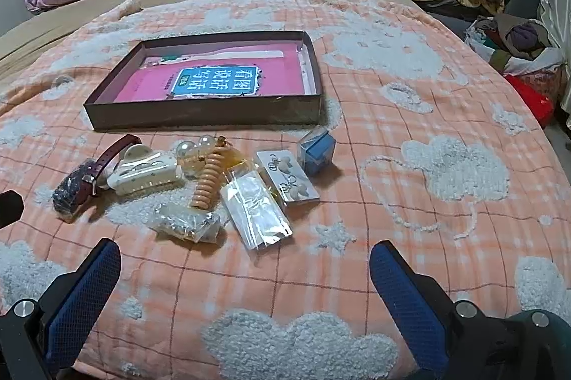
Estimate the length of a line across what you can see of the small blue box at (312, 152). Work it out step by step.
Actual size ≈ 4.1 cm
Edges: (298, 163), (333, 137)
Size in pixels = √((333 − 298)² + (163 − 137)²) = 44 px
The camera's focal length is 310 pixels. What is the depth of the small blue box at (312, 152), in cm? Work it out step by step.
Depth = focal length × actual size ÷ size in pixels = 310 × 4.1 ÷ 44 = 28.9 cm
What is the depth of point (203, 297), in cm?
22.6
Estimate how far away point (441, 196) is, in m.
0.268
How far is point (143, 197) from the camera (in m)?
0.304
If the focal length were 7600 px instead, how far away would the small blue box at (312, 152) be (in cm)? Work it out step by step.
Depth = focal length × actual size ÷ size in pixels = 7600 × 4.1 ÷ 44 = 708.2 cm
